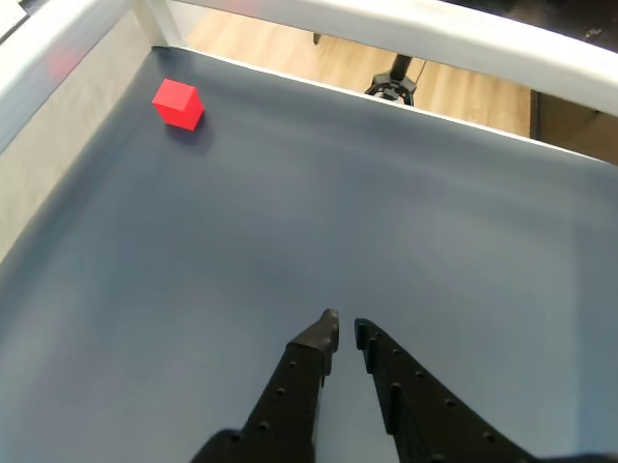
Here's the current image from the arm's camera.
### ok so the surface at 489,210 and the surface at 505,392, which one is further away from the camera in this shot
the surface at 489,210

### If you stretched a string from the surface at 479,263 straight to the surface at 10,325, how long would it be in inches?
17.0 inches

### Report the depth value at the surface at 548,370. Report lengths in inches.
8.7 inches

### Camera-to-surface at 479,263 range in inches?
9.5 inches

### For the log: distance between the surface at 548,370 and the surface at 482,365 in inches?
2.2 inches

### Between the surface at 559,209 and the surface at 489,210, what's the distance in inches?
2.9 inches

